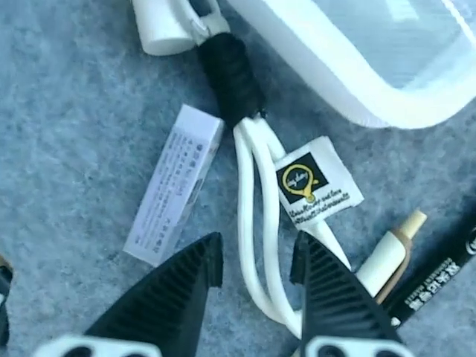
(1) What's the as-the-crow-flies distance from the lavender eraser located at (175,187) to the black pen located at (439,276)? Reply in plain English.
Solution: About 10.7 cm.
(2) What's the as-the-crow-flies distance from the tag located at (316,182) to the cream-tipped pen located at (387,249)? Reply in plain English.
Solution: About 3.8 cm.
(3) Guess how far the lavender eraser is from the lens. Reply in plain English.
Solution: Roughly 12.3 cm from the viewpoint.
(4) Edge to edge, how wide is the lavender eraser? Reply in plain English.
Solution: roughly 1.9 cm
